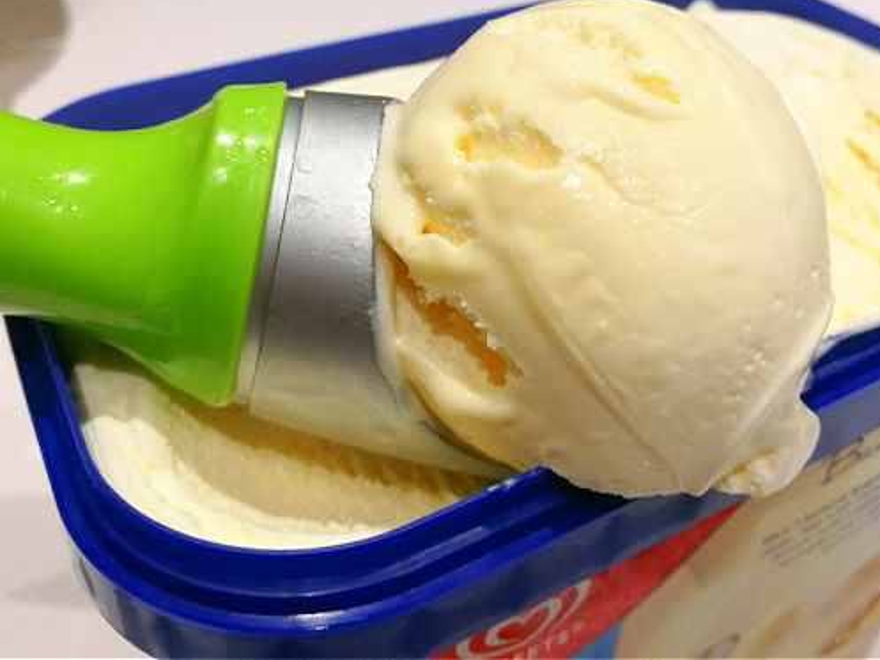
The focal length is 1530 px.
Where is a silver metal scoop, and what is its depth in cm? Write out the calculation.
Position in the image: (330, 294)
Opposite edges: (305, 96), (351, 443)
Size in pixels = √((351 − 305)² + (443 − 96)²) = 350 px
Physical size ≈ 4.4 cm
Depth = focal length × physical size / size in pixels = 1530 × 4.4 / 350 = 19.2 cm
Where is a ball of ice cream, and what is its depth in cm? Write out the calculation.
Position in the image: (604, 253)
Opposite edges: (491, 23), (721, 487)
Size in pixels = √((721 − 491)² + (487 − 23)²) = 518 px
Physical size ≈ 6.3 cm
Depth = focal length × physical size / size in pixels = 1530 × 6.3 / 518 = 18.6 cm
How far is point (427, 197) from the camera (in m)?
0.189
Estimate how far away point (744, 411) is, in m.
0.188
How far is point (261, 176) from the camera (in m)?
0.191
